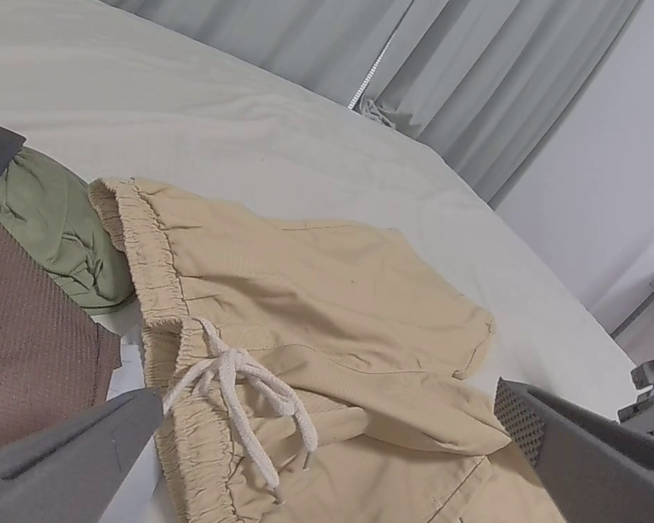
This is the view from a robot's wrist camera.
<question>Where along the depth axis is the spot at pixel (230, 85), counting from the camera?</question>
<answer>~28.5 in</answer>
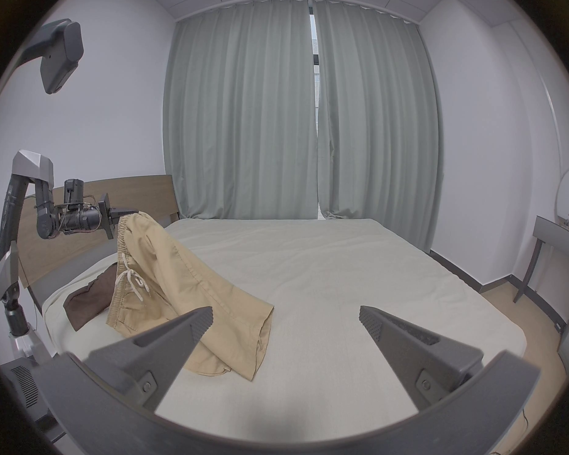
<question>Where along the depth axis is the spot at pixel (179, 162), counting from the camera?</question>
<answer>~53.4 in</answer>
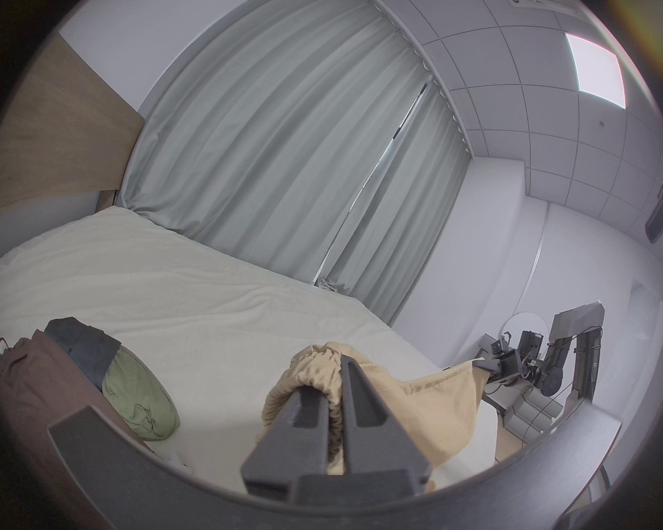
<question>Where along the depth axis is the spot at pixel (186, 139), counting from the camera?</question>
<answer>~25.7 in</answer>
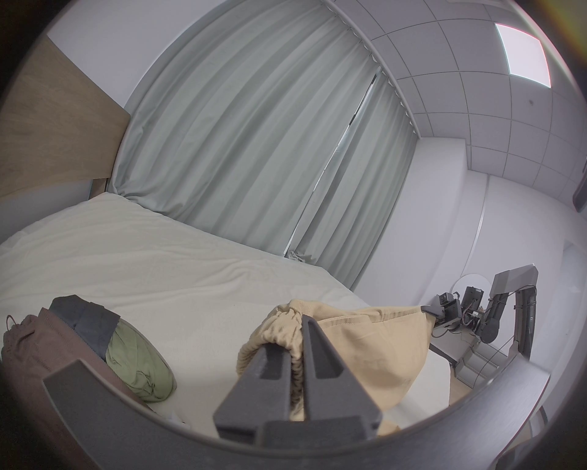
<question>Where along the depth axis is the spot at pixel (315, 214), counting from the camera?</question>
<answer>~57.9 in</answer>
